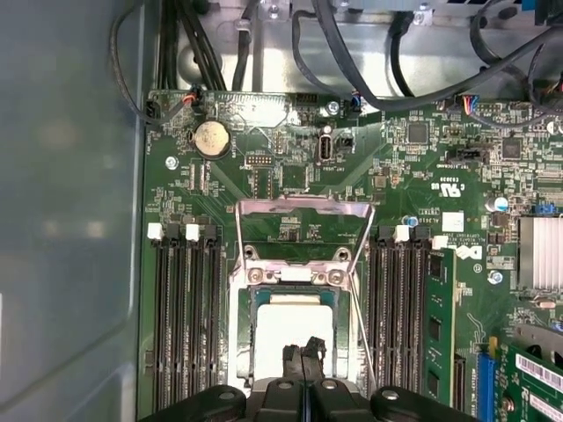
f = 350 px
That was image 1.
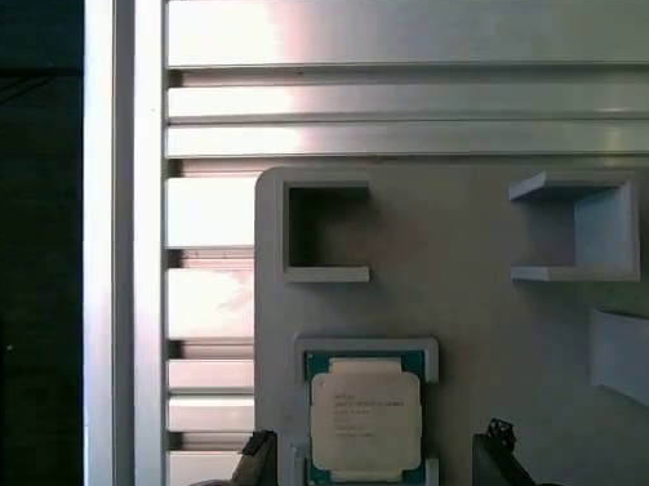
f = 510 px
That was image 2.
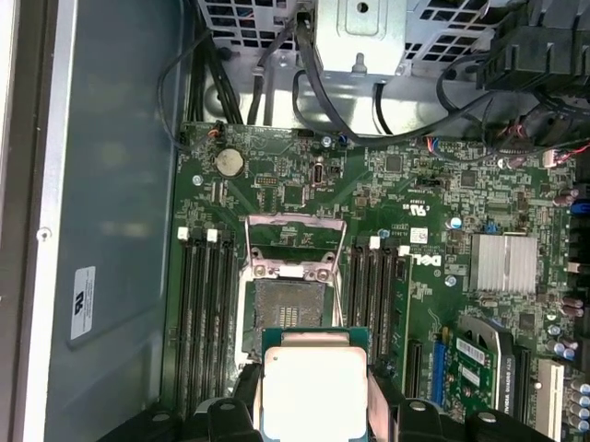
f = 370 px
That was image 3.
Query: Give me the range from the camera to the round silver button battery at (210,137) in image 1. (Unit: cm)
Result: 20.2
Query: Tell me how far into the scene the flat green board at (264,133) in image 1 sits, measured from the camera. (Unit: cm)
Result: 20.8
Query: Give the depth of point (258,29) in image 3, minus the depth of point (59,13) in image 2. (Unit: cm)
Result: -85.4
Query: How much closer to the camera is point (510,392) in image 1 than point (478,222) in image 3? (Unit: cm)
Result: 9.3
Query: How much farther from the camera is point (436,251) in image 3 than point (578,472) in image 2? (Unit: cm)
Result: 6.8
